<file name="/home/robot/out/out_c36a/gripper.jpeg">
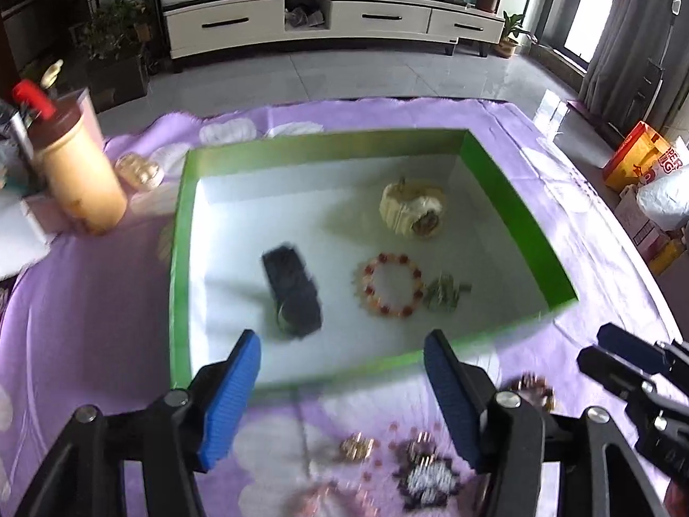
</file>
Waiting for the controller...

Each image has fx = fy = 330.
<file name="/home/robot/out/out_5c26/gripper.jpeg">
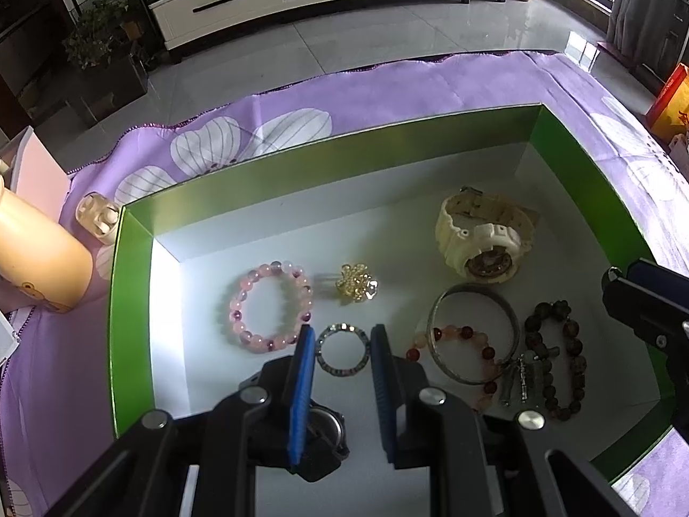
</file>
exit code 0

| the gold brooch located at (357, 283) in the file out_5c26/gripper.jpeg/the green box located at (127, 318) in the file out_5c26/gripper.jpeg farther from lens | The gold brooch |
